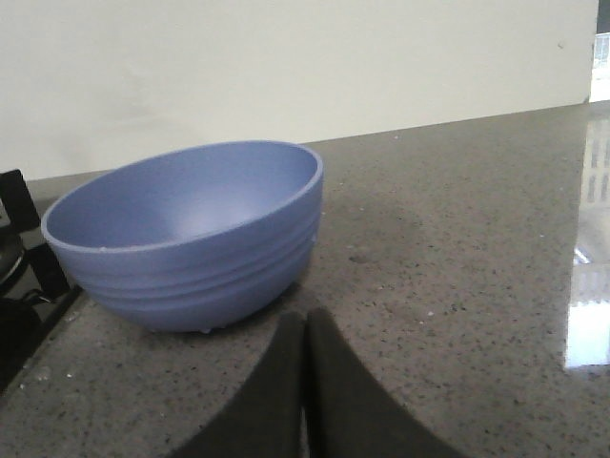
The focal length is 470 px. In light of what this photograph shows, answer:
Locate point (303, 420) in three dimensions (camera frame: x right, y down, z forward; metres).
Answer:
(-0.001, 0.053, 0.124)

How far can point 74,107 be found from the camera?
54.9cm

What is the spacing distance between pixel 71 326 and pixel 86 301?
27 millimetres

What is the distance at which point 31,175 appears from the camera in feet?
1.92

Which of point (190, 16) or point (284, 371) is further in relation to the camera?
point (190, 16)

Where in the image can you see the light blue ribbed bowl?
(185, 234)

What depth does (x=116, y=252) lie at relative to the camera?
192 millimetres

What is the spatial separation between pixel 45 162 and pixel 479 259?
1.731 ft

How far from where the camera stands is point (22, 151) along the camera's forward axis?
1.875 ft

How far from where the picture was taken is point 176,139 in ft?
1.86

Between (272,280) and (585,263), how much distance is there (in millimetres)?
176

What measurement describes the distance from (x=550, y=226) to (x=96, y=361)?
0.28m

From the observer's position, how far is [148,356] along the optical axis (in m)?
0.24

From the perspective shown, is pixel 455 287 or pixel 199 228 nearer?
pixel 455 287

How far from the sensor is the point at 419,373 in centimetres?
20.6

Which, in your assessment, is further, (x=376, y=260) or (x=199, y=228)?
(x=199, y=228)

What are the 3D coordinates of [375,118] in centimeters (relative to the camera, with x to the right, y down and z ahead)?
(7.9, -12.0, 55.8)

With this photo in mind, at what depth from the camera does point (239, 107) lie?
0.55m
